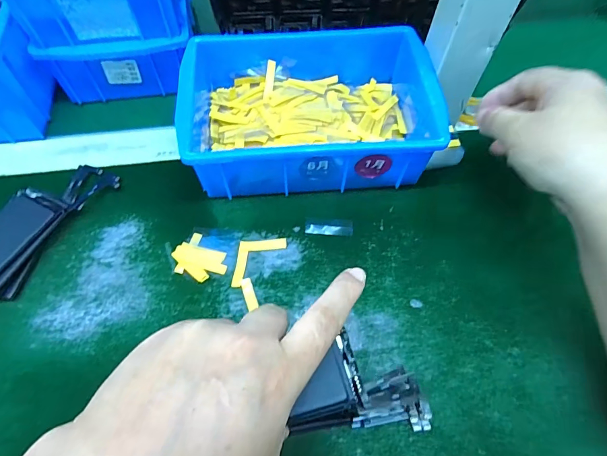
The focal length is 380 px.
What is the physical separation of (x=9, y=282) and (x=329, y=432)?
0.243 meters

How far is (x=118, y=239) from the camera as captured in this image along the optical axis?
0.979ft

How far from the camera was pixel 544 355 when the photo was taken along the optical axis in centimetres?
26.0

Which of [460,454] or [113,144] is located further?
[113,144]

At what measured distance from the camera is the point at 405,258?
0.969ft

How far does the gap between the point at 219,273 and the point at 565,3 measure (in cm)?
146.0

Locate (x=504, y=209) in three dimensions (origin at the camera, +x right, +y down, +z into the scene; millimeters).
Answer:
(169, -16, 315)

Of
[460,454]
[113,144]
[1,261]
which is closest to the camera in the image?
[460,454]

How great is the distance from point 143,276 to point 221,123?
0.148 meters

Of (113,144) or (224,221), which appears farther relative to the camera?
(113,144)

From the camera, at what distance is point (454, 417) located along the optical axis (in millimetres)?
239

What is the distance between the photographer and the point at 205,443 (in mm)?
125

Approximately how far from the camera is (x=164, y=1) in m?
0.305

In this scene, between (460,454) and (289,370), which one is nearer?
(289,370)

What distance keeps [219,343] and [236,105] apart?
24.6 centimetres

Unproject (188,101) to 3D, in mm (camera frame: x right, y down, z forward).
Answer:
(-88, -97, 288)

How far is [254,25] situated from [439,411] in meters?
0.368

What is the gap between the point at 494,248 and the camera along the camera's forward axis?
0.299m

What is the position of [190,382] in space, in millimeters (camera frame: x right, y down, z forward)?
(-41, 56, 137)

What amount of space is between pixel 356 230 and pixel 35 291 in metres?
0.244

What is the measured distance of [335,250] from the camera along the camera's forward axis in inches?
11.71

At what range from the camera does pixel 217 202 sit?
1.042 feet

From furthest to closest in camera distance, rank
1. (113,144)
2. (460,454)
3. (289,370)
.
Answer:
(113,144) > (460,454) > (289,370)
